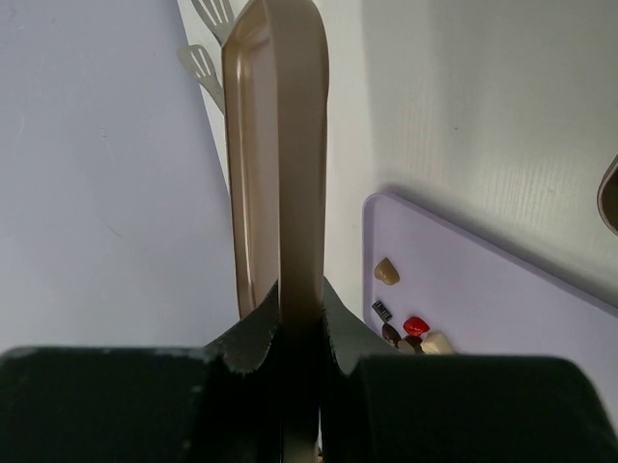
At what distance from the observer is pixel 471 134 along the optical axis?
0.256 meters

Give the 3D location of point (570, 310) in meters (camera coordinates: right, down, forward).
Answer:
(0.173, 0.053, 0.249)

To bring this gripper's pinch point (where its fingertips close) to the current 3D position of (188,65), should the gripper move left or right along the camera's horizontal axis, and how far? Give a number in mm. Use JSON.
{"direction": "left", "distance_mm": 183}

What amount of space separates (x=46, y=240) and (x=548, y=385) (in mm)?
740

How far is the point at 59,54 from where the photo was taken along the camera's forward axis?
20.92 inches

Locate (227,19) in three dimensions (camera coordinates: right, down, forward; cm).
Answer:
(-10.0, -25.3, 44.9)

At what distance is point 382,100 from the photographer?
0.309 metres

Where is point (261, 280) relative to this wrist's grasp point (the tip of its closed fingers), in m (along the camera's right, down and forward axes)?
(-0.030, 0.015, 0.103)

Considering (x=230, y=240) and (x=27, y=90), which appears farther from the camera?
(x=230, y=240)

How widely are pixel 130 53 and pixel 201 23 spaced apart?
0.460 ft

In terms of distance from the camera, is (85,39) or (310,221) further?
(85,39)

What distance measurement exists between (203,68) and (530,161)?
19.64 inches

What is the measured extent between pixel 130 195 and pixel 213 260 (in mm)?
236

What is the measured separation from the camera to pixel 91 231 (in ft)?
2.143

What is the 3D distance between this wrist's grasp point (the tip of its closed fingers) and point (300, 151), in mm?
71

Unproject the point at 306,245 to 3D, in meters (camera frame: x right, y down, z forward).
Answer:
(-0.001, 0.004, 0.094)

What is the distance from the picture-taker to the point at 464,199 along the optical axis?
28.4 centimetres

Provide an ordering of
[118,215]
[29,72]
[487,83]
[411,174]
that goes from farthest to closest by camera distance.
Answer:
[118,215] > [29,72] > [411,174] > [487,83]

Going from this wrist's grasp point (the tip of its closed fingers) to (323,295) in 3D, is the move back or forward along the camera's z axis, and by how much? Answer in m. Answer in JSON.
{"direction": "back", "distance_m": 0.037}

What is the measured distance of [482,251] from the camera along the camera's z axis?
28.9cm

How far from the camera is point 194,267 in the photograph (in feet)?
2.663

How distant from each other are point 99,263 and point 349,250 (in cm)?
48.8

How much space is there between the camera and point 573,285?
0.792 feet

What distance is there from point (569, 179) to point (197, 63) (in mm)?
533

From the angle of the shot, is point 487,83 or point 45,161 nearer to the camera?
point 487,83

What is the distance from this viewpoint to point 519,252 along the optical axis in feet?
0.866

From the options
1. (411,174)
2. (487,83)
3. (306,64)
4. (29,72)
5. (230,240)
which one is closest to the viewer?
(306,64)
